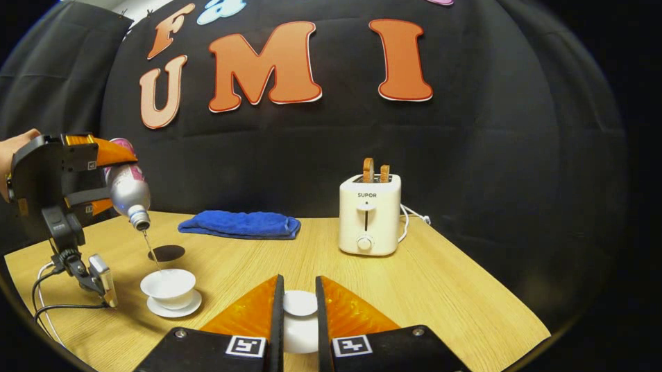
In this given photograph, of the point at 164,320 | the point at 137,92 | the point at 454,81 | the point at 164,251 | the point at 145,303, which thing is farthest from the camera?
the point at 137,92

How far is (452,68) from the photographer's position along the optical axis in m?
0.46

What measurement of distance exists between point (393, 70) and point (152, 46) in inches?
40.90

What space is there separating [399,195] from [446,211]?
0.30 metres

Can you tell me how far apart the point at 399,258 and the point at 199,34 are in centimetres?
102.7

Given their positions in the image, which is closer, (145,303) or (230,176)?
(145,303)

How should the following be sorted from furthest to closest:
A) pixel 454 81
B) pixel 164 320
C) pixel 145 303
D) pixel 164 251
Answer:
pixel 454 81, pixel 164 251, pixel 145 303, pixel 164 320

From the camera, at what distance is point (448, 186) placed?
564mm

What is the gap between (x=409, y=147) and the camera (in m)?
0.56

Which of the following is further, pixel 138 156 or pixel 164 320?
pixel 138 156

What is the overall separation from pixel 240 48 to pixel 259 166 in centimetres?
44.9

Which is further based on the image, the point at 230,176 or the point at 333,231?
the point at 230,176

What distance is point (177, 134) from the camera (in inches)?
24.58

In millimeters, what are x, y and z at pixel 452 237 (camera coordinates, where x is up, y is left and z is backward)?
(-177, -380, -597)

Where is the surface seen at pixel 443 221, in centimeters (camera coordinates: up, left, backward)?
(-11.9, -34.1, -59.5)

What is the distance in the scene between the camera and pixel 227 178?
0.65 metres

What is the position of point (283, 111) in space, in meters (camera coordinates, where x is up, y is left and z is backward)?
(0.238, 0.128, -0.576)

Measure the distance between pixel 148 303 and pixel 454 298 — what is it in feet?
1.43

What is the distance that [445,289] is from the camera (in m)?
0.28

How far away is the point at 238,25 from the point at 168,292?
0.86 meters

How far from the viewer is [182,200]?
68.0 cm

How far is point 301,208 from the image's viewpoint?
2.157 feet

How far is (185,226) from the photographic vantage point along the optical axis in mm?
540
